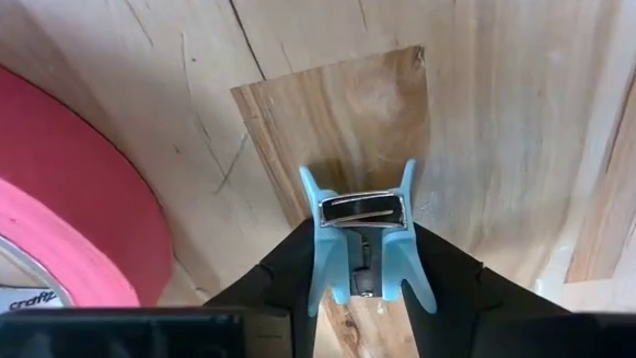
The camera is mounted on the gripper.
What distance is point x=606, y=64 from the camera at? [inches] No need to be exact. 3 in
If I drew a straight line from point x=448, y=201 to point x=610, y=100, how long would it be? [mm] 45 mm
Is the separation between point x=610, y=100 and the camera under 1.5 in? no
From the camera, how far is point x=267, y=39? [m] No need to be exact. 0.08 m
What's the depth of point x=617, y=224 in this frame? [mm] 107 mm
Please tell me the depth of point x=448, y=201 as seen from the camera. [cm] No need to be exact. 10 cm
